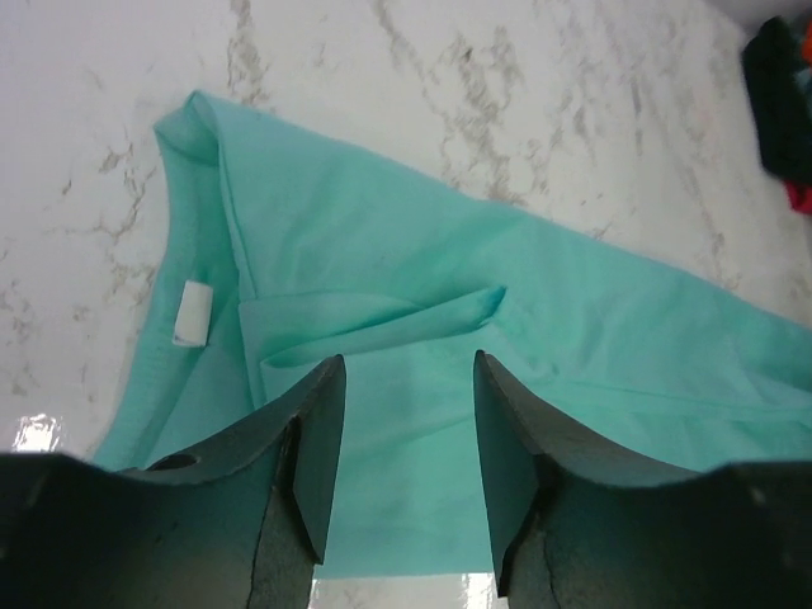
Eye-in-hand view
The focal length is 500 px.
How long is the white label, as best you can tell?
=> Approx. 2.9 centimetres.
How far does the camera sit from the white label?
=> Approx. 22.0 centimetres.
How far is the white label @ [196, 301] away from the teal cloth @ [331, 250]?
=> Approx. 6.5 centimetres.
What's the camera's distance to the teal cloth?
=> Approx. 23.7 centimetres.
